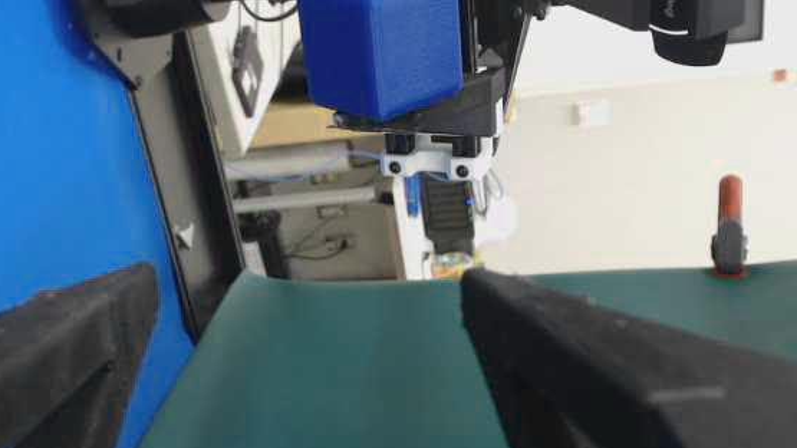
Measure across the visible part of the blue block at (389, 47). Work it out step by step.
Real size ~ 5.2 cm
Edge pixels: (304, 56), (460, 40)
Size in the image = sqrt((460 - 304)**2 + (56 - 40)**2) = 157 px
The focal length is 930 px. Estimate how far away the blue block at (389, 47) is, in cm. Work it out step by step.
Depth = focal length * real size / size in the image = 930 * 5.2 / 157 = 30.8 cm
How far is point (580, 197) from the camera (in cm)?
317.9
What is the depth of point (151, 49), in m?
0.801
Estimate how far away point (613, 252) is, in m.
3.200
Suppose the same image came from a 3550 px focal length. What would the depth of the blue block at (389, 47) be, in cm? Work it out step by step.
Depth = focal length * real size / size in the image = 3550 * 5.2 / 157 = 117.6 cm
